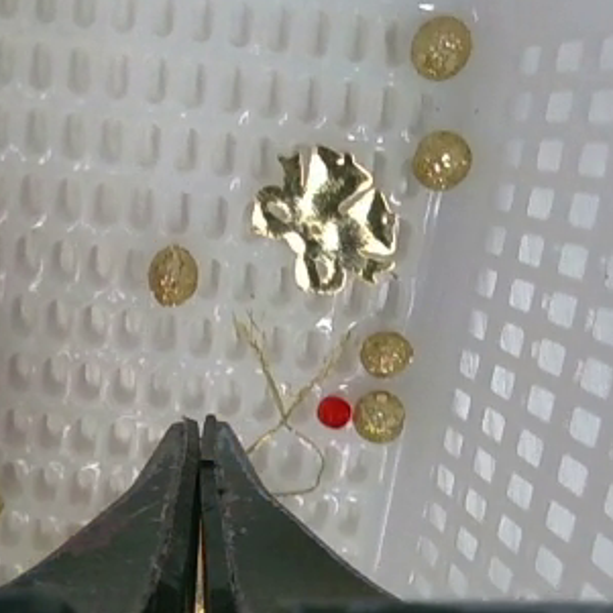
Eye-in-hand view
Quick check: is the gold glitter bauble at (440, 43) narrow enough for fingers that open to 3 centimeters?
Yep
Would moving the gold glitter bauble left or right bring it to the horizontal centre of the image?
Left
